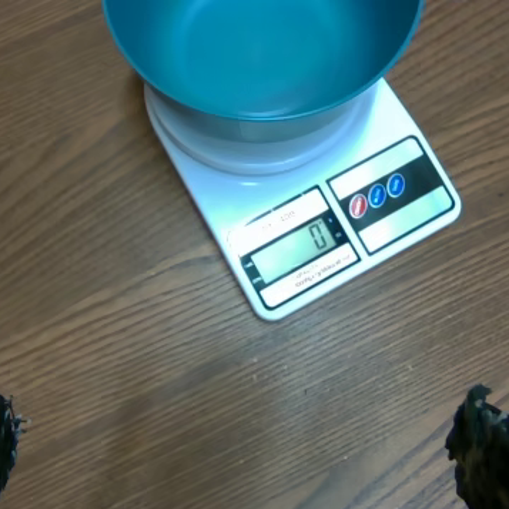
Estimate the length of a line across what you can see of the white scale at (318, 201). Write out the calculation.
True size ≈ 15.1 cm
Edges: (200, 210), (399, 101)
Size in the image = √((399 − 200)² + (210 − 101)²) = 227 px
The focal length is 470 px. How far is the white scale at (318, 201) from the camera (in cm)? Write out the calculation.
Distance = focal length × true size ÷ size in the image = 470 × 15.1 ÷ 227 = 31.3 cm
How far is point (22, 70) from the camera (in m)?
0.346
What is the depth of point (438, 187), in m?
0.300
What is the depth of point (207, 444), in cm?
28.5
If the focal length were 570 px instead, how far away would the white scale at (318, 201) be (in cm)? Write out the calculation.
Distance = focal length × true size ÷ size in the image = 570 × 15.1 ÷ 227 = 37.9 cm
